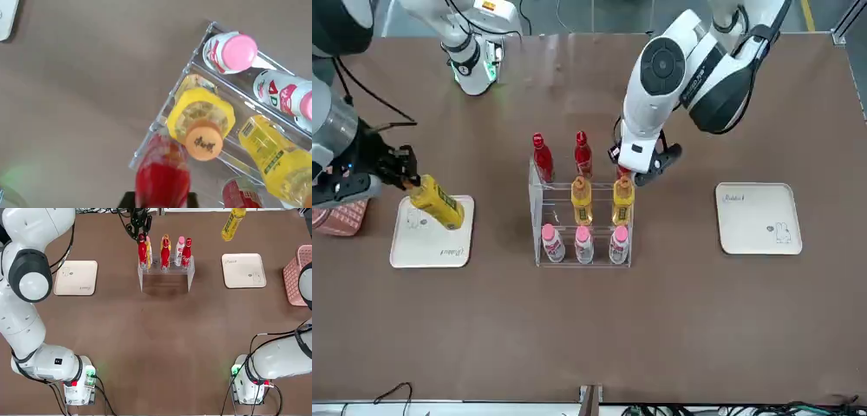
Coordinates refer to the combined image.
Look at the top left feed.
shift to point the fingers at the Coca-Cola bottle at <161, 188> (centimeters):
0.1 right; 1.5 up
